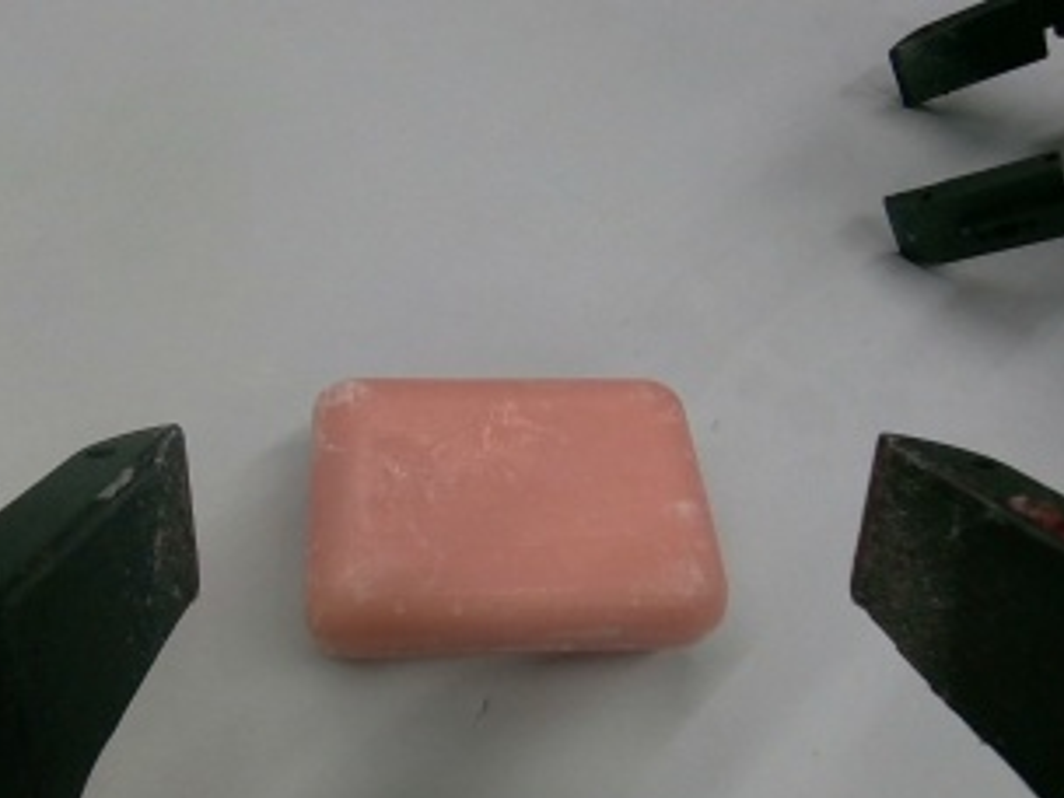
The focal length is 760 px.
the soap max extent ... 7.3 cm
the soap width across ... 5.1 cm
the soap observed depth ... 13.6 cm
